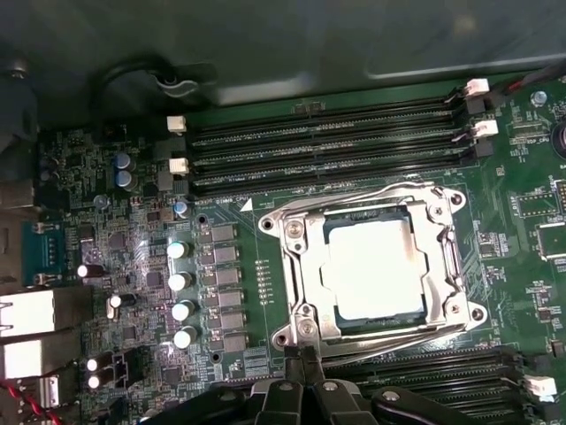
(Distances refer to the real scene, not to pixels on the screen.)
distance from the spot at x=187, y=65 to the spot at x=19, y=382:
15.3 centimeters
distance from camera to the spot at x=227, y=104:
18.3 centimeters
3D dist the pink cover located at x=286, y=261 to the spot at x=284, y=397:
Not found
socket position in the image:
x=355, y=197
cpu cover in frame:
Yes
